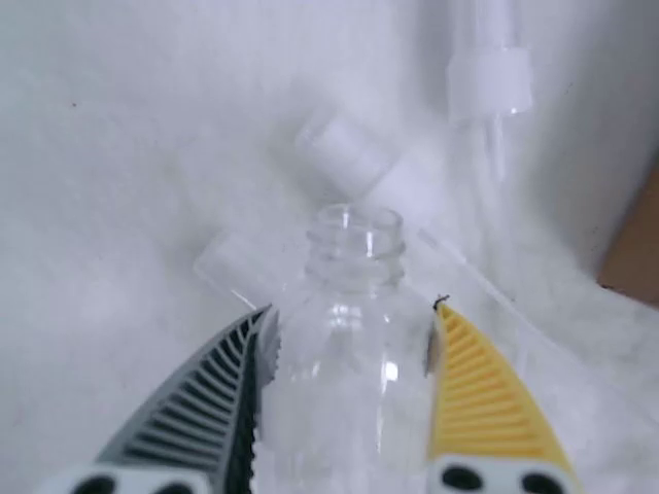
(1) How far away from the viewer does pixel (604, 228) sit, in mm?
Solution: 145 mm
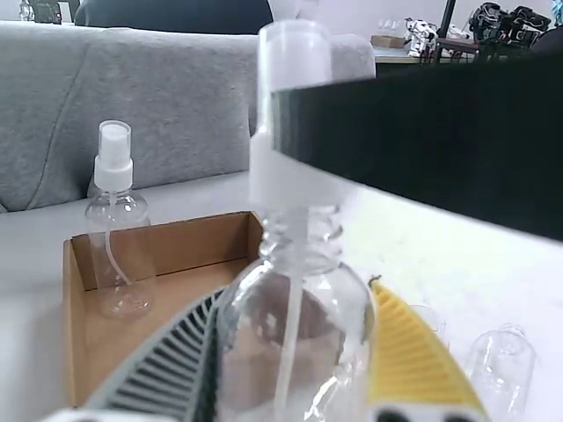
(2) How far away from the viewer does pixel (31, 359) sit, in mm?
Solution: 323 mm
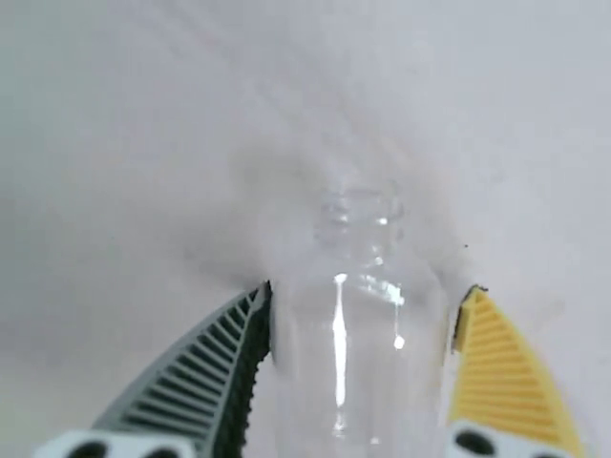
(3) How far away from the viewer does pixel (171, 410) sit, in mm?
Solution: 81 mm
